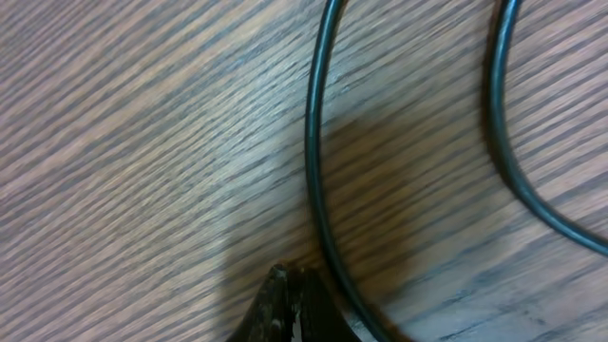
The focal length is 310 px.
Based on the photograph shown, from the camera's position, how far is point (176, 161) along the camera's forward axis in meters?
0.10

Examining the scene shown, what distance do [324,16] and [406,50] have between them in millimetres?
26

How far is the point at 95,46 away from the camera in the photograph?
4.10 inches

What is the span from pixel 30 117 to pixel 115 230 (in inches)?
2.02

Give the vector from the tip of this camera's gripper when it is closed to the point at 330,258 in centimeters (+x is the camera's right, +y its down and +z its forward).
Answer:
(0.9, -0.7, 0.0)

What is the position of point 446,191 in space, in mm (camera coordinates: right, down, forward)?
(43, 6, 91)

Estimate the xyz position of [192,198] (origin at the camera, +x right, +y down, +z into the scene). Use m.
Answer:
(-0.036, 0.009, 0.103)

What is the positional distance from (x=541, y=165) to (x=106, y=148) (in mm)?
137

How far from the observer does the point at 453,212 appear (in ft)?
0.30

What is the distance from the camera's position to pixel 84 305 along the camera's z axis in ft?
0.37

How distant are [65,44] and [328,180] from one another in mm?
102

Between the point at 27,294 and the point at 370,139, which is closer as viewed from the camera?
the point at 370,139

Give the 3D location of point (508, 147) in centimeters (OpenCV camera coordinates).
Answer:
(5.8, -0.6, 8.5)

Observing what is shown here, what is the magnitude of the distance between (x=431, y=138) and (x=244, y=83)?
2.34 inches

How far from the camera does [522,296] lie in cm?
8.9

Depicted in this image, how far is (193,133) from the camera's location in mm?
101

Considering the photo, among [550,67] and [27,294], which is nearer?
[550,67]

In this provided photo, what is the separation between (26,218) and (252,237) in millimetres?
87

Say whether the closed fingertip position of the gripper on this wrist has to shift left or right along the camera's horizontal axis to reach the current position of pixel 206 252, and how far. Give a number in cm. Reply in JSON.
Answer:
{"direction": "left", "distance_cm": 3.2}

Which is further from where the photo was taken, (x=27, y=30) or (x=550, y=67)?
(x=27, y=30)

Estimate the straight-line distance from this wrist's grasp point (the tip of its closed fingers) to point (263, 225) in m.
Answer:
0.02

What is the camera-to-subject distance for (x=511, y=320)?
90 millimetres

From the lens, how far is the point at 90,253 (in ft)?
0.36

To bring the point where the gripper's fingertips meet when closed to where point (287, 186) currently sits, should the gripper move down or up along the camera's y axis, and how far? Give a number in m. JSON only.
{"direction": "up", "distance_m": 0.029}

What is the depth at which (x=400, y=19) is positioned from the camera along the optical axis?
89 millimetres
